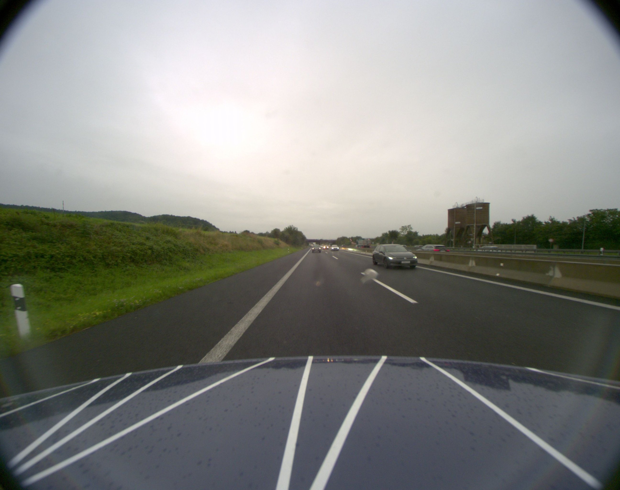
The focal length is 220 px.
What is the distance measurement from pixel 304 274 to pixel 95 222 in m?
13.9

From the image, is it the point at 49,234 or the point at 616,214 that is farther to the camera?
the point at 616,214

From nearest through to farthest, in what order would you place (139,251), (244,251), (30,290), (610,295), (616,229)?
(610,295), (30,290), (139,251), (244,251), (616,229)

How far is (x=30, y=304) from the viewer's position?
5889mm

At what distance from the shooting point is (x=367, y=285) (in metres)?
8.56

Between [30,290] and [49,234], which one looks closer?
[30,290]

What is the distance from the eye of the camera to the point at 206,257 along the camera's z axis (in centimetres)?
1733

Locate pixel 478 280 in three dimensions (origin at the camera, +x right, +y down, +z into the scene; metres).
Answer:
(7.02, 1.36, 9.11)

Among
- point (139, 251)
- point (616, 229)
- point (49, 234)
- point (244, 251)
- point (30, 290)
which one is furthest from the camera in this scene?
point (616, 229)

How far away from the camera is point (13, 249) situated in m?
7.17

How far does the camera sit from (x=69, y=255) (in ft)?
27.4

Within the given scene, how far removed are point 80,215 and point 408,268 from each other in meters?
22.4

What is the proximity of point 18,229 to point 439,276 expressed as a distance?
57.2 ft

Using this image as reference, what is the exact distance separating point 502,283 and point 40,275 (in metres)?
16.1

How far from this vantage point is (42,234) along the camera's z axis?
28.2ft

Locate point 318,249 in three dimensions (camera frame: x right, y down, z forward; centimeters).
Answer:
(150, 49, 4620)

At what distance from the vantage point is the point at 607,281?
5.55 metres

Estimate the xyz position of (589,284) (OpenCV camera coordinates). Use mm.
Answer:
(7575, 1013, 5925)

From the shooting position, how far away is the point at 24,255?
7197 millimetres

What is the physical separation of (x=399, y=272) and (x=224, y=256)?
15668 mm

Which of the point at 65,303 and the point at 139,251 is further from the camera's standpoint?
the point at 139,251

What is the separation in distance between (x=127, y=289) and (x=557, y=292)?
48.3 feet

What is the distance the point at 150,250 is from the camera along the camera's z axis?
12299 mm
